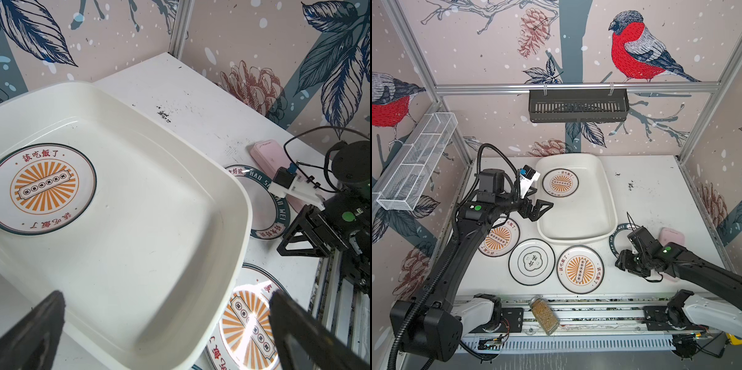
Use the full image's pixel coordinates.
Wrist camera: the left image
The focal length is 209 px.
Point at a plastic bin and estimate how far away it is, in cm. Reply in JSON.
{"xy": [160, 230], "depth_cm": 39.5}
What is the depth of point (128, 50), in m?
0.665
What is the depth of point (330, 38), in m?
0.540
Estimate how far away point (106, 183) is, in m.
0.427
